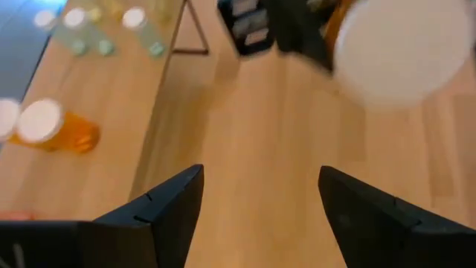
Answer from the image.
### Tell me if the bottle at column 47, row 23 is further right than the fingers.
No.

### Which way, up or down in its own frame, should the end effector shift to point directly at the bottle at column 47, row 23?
Up.

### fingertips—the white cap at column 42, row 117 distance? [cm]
25.4cm.

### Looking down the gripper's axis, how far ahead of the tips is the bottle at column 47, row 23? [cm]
22.1cm.

